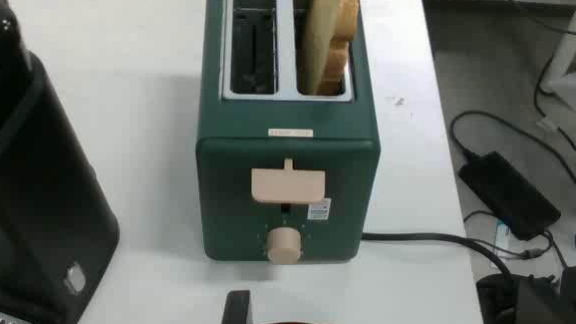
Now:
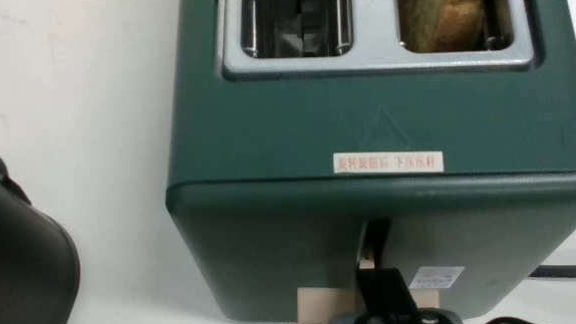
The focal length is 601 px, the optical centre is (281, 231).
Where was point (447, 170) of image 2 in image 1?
[314, 136]
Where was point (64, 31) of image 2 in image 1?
[108, 103]
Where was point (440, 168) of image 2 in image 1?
[311, 135]
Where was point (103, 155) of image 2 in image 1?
[132, 171]
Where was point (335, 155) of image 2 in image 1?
[269, 129]
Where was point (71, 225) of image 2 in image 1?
[112, 209]
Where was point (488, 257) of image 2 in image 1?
[341, 192]
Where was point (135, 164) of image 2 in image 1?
[152, 177]
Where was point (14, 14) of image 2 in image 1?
[76, 91]
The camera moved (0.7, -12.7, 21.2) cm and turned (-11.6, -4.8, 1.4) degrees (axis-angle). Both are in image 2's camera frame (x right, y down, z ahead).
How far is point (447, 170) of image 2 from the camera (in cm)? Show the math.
Same point in image 1: (314, 136)
Lens distortion: small
Corrected for the turn = (314, 136) rotated by (11.6, 4.8, -1.4) degrees = (364, 2)
Shift in y = 2 − 170 = -168 px
Pixels from centre = 2 − 231 = -229 px
Depth = (focal length × move down − pixels from centre × move ahead) ÷ shift = (601 × (-12.7) − (-229) × 21.2) ÷ (-168) = (-7632.7 − (-4854.8)) ÷ (-168) = -2777.9 ÷ (-168) = 16.5 cm
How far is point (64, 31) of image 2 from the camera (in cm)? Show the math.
Same point in image 1: (108, 103)
Lens distortion: small
Corrected for the turn = (108, 103) rotated by (11.6, 4.8, -1.4) degrees = (147, -24)
Shift in x = 147 − 64 = 83 px
Pixels from centre = 147 − 281 = -134 px
Depth = (focal length × move right − pixels from centre × move ahead) ÷ shift = (601 × 0.7 − (-134) × 21.2) ÷ 83 = (420.7 − (-2840.8)) ÷ 83 = 3261.5 ÷ 83 = 39.3 cm
